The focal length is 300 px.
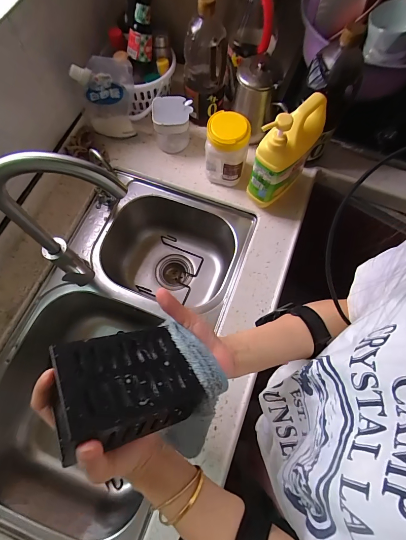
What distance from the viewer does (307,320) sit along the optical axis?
41.4 centimetres

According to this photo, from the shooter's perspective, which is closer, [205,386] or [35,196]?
[205,386]

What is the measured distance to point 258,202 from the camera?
0.675 metres

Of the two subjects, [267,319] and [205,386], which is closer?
[205,386]

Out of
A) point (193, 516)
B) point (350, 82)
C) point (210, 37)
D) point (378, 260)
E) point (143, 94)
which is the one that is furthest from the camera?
point (143, 94)

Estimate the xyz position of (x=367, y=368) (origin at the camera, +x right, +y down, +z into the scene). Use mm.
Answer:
(152, 92, 276)

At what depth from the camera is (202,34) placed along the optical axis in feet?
2.000

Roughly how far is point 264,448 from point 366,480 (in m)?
0.353

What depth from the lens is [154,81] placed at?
0.666m

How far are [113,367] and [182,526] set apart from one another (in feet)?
0.554

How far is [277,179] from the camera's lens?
582mm

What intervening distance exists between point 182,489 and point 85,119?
76.1 centimetres

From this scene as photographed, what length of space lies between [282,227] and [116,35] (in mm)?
559

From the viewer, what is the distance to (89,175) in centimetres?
36.2

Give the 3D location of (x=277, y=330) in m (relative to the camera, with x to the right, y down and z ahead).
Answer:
(0.102, 0.082, 0.406)

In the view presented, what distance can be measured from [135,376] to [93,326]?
54.7 cm

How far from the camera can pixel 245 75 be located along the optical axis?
617 millimetres

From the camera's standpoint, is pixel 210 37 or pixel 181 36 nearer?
pixel 210 37

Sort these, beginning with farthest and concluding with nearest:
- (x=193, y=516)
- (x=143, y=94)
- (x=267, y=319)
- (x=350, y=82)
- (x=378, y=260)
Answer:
(x=143, y=94)
(x=350, y=82)
(x=267, y=319)
(x=378, y=260)
(x=193, y=516)

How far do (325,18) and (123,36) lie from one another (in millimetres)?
432

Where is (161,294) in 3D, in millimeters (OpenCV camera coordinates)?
(-46, 27, 328)

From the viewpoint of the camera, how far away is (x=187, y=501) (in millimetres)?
294

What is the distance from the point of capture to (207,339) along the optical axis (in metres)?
0.349
